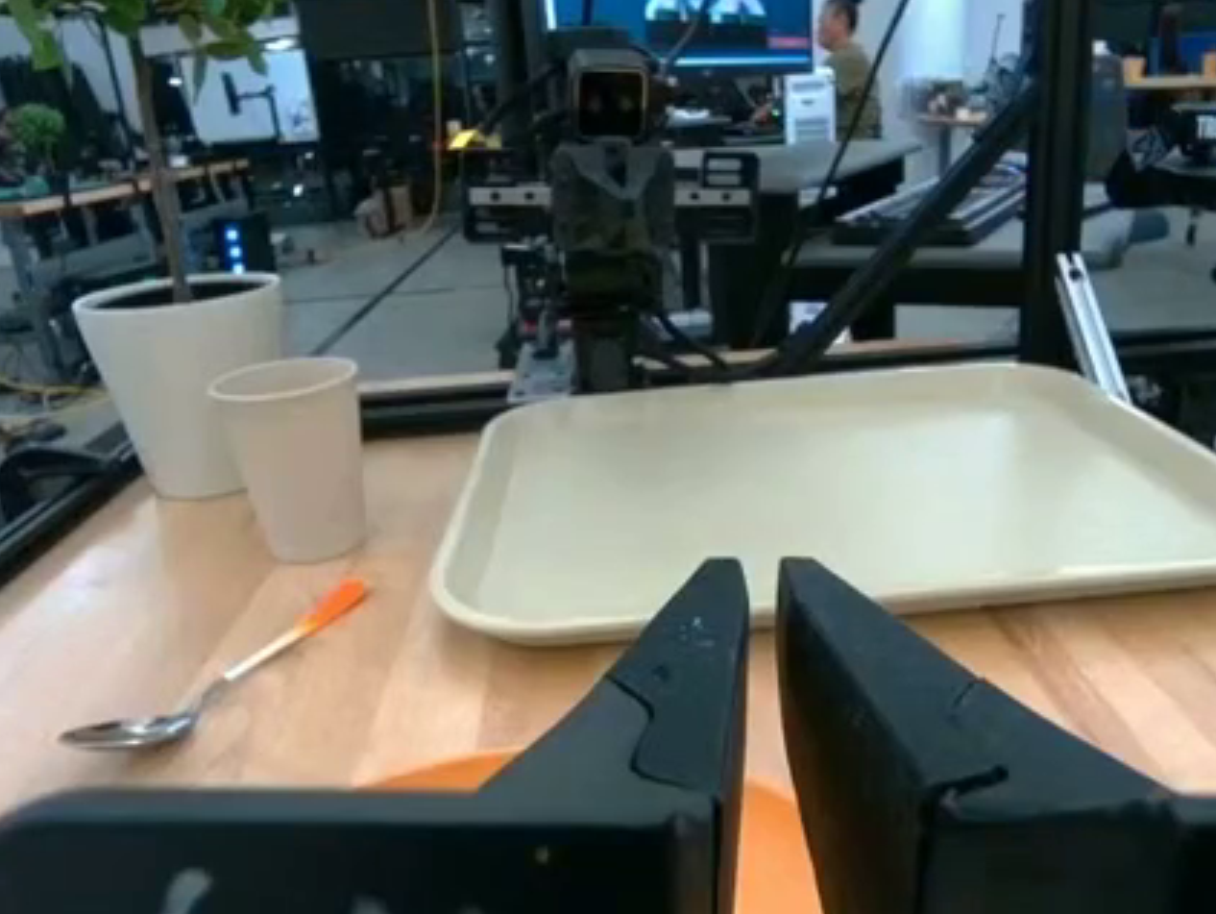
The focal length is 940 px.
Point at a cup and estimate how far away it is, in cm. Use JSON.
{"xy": [289, 402], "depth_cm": 50.5}
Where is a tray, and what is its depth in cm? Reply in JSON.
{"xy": [966, 482], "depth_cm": 58.1}
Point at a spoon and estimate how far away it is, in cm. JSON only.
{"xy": [133, 733], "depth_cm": 39.0}
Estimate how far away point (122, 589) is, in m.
0.53
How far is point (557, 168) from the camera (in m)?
0.56
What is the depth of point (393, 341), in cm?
398.8
